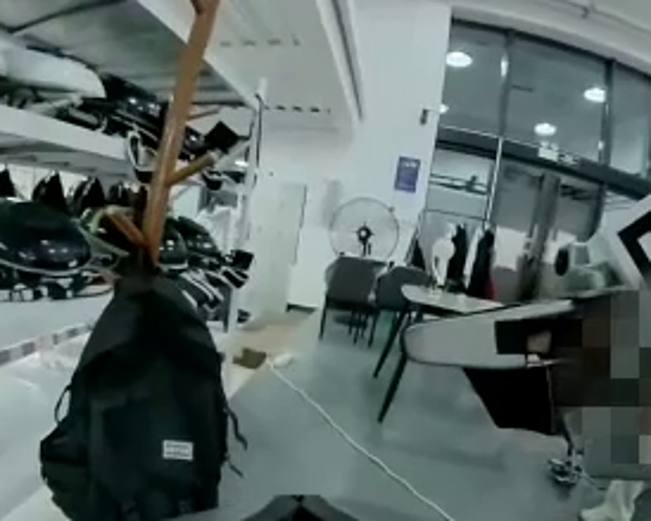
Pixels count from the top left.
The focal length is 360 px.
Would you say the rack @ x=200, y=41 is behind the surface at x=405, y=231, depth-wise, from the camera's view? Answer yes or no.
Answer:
no
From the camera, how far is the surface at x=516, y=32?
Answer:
502.1 centimetres
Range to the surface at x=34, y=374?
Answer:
108.5 centimetres
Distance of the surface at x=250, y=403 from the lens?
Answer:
205.8 centimetres
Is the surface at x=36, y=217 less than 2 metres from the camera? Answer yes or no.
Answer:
yes
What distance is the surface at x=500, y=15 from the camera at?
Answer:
473.2 centimetres
